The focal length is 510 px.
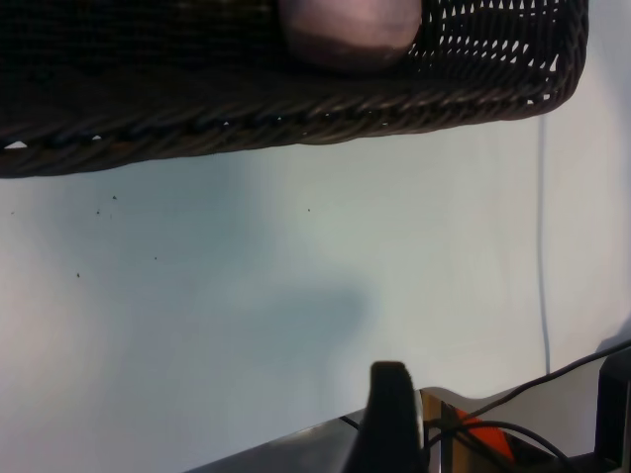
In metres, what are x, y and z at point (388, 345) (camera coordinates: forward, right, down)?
(0.376, 0.053, 0.080)

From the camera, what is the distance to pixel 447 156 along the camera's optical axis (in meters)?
0.365

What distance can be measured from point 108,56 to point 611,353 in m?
0.514

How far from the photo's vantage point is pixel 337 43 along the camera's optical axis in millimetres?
277

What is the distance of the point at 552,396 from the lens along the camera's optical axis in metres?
0.487

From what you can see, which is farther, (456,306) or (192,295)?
(456,306)

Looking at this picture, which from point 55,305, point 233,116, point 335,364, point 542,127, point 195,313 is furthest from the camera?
point 542,127

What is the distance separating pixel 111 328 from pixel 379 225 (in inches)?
7.00

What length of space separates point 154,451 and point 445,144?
0.891ft

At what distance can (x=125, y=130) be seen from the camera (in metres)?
0.172

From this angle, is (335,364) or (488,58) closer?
(488,58)

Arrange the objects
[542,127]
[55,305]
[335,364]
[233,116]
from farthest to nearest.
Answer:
[542,127], [335,364], [55,305], [233,116]

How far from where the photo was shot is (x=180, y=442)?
312 mm

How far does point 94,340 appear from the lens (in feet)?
0.909

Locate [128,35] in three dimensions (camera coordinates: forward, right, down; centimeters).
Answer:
(25.1, -9.1, -9.8)

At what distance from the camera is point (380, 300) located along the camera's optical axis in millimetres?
364

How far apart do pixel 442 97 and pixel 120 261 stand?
18.3cm

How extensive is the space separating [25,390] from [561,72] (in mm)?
319

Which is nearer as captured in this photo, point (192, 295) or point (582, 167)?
point (192, 295)

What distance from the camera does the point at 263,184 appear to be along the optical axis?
304 millimetres

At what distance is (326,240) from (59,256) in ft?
0.501

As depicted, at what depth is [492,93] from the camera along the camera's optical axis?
0.799 ft

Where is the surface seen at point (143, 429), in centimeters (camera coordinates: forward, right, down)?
(30.0, -9.8, 11.0)
